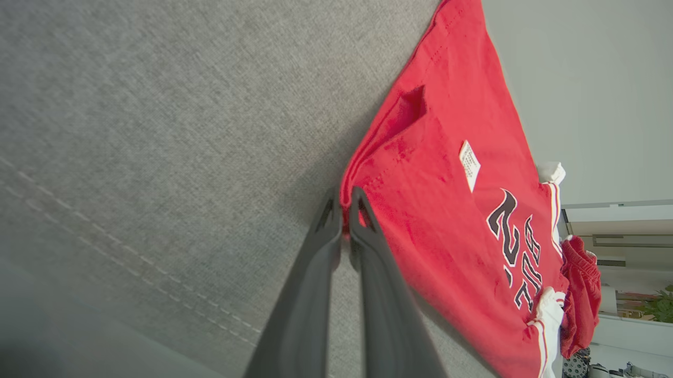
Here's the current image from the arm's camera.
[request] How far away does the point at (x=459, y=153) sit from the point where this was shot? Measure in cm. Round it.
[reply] The depth is 17 centimetres.
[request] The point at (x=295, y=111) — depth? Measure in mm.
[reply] About 109 millimetres from the camera.
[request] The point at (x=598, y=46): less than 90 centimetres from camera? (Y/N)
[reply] Y.
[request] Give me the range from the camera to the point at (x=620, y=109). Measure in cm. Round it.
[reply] Approximately 59 centimetres.
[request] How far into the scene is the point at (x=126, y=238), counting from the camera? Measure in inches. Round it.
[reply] I'd estimate 3 inches.
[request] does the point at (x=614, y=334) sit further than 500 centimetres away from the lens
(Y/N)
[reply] N.
